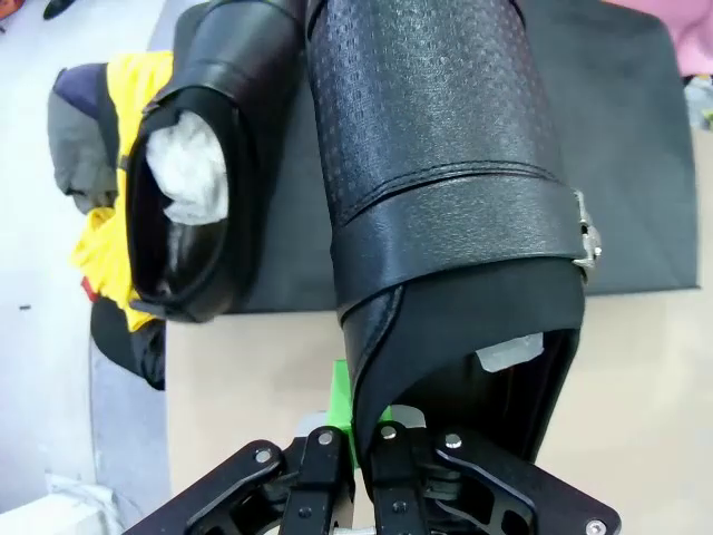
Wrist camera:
The estimated depth of the surface at (123, 273) from the camera is 74.0 cm.
The distance of the shoe near (446, 167) from the surface at (299, 46) is about 20.2 cm.
The estimated depth of the shoe near (446, 167) from the camera is 9.2 cm.
The estimated depth of the surface at (523, 164) from the camera is 9.3 cm.
The distance from the camera to the surface at (114, 147) exceeds that to the surface at (475, 120) by 54.2 cm.
Between the surface at (378, 486) and the surface at (523, 164), the distance is 8.5 cm.
Out of the surface at (378, 486) and the surface at (72, 357), the one further from the camera is the surface at (72, 357).
